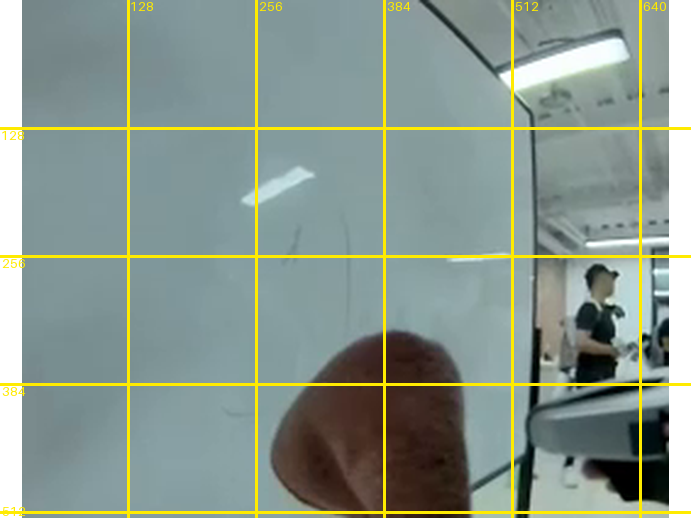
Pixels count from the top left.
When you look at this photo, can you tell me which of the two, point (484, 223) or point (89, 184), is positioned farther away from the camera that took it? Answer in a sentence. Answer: It would be point (484, 223).
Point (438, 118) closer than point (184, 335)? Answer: no
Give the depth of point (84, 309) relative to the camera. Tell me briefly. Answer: About 27.3 centimetres.
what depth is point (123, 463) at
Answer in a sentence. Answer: It's roughly 26.2 centimetres from the lens.
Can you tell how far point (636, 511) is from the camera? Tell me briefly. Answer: Looks like 142.2 centimetres.
